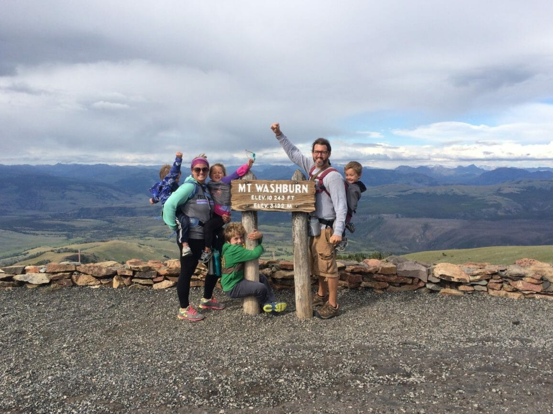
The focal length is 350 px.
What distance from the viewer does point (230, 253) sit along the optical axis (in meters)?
7.12

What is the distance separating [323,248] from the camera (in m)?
7.08

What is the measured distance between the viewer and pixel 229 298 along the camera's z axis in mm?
8699

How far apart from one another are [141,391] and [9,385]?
2160mm

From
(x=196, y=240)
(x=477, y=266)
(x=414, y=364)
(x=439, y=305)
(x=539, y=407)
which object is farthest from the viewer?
(x=477, y=266)

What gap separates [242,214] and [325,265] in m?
2.07

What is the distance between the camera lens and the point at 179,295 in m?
7.37

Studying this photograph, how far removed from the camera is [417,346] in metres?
6.06

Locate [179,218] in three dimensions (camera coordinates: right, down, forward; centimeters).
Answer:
(-191, 23, 680)

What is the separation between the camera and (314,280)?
9307 mm

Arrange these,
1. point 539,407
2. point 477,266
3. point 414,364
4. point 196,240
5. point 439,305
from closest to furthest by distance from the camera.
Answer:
point 539,407
point 414,364
point 196,240
point 439,305
point 477,266

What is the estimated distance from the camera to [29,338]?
693 centimetres

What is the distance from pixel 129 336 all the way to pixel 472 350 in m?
6.31

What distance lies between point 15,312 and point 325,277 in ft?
24.1

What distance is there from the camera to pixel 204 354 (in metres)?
5.95

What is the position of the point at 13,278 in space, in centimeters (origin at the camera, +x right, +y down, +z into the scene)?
(-743, 203, 981)

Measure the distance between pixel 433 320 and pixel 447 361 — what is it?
2.02 meters

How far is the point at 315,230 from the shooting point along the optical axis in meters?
7.19

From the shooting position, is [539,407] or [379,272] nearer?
[539,407]

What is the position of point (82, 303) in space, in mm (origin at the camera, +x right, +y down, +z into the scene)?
(-4922, 2448, 8790)

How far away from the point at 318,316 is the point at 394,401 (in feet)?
9.84

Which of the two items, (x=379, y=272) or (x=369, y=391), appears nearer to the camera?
(x=369, y=391)

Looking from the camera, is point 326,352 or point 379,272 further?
point 379,272
